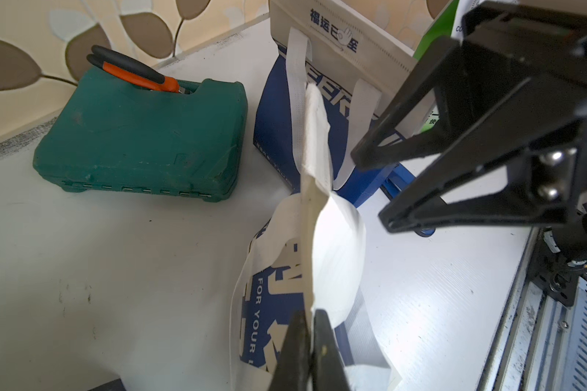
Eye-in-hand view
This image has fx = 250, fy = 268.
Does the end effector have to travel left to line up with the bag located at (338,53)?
no

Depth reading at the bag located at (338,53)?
about 8.4 in

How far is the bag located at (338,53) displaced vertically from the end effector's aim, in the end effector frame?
up: 3.4 in

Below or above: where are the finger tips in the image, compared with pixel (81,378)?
above

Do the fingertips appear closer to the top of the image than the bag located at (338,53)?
no

